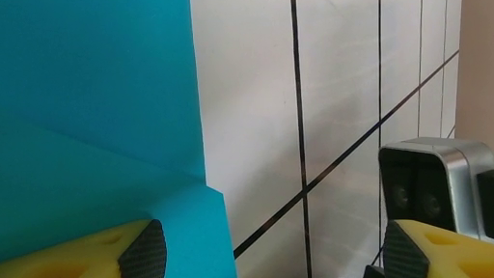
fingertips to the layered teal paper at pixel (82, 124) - 5.1 centimeters.
